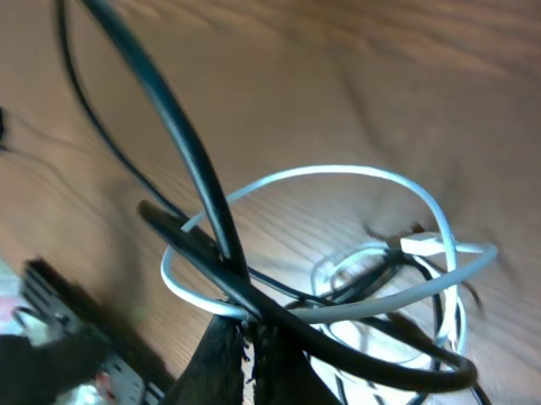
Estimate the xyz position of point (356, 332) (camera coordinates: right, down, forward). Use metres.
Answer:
(0.070, 0.107, 0.306)

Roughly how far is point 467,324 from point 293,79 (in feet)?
0.776

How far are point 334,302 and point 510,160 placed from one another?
6.44 inches

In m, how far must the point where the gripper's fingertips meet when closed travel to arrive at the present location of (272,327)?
0.020

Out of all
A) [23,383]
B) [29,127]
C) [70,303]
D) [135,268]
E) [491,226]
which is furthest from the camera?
[29,127]

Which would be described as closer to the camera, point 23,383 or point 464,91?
point 464,91

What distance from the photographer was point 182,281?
0.403 m

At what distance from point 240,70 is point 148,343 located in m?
0.334

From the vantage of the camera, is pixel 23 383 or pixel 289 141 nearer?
pixel 289 141

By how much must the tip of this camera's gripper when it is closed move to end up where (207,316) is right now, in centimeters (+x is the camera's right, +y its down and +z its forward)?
(-5.9, 8.7, 29.1)

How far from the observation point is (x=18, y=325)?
48.6cm

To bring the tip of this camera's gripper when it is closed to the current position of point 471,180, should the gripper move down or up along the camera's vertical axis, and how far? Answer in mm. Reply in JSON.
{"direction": "up", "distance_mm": 50}

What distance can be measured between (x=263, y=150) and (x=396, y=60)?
133 mm

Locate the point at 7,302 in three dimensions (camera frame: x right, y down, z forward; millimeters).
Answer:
(-715, 272, 931)

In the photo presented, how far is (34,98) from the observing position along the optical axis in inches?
21.57

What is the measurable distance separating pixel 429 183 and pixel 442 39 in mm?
104

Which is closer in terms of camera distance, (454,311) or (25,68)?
(454,311)

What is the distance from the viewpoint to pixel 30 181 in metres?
0.560

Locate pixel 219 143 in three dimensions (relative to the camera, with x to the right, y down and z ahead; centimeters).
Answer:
(-5.3, -6.0, 37.0)

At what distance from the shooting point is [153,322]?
0.428 m

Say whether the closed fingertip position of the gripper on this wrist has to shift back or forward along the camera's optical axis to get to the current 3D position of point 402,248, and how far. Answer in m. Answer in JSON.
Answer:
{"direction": "forward", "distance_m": 0.193}

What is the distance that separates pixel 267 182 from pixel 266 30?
0.142 m

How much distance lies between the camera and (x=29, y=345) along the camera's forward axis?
37.8 centimetres

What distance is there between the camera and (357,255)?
30.5 cm

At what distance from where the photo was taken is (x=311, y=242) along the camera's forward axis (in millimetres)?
325

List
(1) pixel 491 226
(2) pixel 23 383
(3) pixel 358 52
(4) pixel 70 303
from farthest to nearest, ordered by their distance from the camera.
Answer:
(4) pixel 70 303 > (2) pixel 23 383 > (3) pixel 358 52 > (1) pixel 491 226

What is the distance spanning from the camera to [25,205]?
573 millimetres
